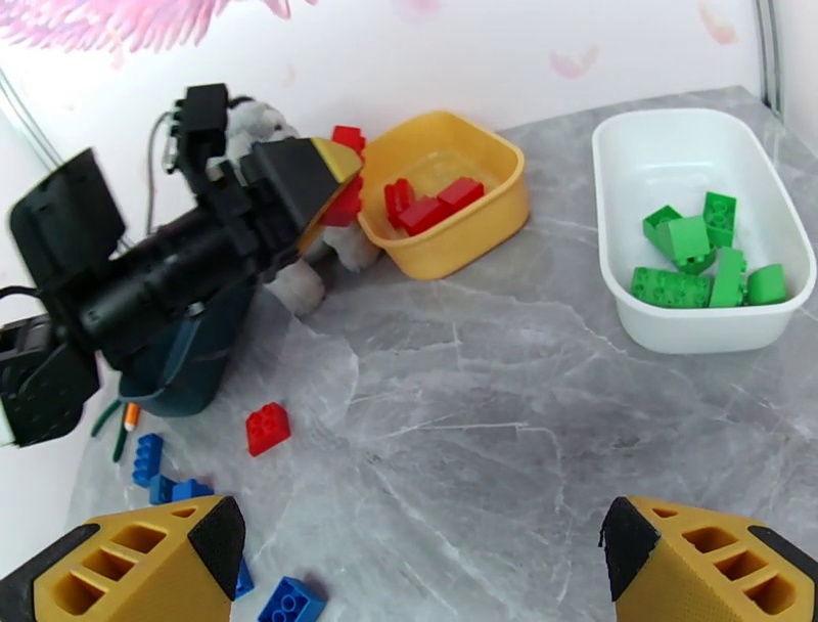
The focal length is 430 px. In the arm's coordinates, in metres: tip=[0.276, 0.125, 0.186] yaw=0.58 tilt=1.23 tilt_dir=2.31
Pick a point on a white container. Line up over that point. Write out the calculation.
White container: at (657, 159)
Going straight down, the gripper lands at: (544, 577)
Gap right in the picture ≈ 0.190 m
Gap up in the picture ≈ 0.332 m
Picture right, in the arm's axes = (cos(yaw), sin(yaw)) = (cos(0.58), sin(0.58)) = (0.836, 0.548)
Picture up, in the arm's axes = (-sin(yaw), cos(yaw)) = (-0.548, 0.836)
Move = gap right * picture right + gap up * picture up = 0.190 * (0.836, 0.548) + 0.332 * (-0.548, 0.836) = (-0.023, 0.382) m
New position = tip + move = (0.276, 0.125) + (-0.023, 0.382) = (0.253, 0.507) m
Length of the move = sqrt((-0.023)^2 + 0.382^2) = 0.383 m
Already lined up (within 0.02 m)? 0.383 >= 0.02, so no
